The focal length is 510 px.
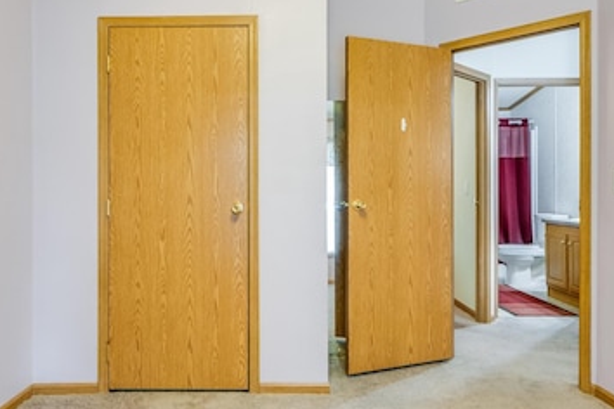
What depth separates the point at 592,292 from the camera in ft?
8.79

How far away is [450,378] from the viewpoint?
9.42 ft

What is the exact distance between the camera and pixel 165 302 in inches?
102

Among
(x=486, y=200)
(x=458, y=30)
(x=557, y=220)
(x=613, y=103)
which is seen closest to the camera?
(x=613, y=103)

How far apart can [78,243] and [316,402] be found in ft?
4.73

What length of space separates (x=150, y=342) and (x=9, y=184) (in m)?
1.02

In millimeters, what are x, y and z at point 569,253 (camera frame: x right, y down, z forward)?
(2369, 449, 4720)

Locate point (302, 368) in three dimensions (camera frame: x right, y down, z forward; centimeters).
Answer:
(-3, 84, 261)

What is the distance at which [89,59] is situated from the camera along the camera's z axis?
2.57 metres

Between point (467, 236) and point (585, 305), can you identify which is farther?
point (467, 236)

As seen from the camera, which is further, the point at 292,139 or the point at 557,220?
the point at 557,220

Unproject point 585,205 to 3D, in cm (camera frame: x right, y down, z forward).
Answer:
(143, 1, 269)

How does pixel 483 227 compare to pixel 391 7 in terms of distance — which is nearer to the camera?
pixel 391 7

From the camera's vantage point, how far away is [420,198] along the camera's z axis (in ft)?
9.92

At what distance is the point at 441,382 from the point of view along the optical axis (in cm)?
282

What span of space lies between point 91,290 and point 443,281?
1.98 metres

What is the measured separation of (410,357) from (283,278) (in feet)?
3.21

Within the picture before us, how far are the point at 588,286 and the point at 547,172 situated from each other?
4.40 m

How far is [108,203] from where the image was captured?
2570 millimetres

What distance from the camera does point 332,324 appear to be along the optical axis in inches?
147

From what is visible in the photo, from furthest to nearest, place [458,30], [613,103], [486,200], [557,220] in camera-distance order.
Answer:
[557,220] → [486,200] → [458,30] → [613,103]

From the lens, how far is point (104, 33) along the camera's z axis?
8.43 ft

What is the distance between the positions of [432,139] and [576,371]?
1.58 meters
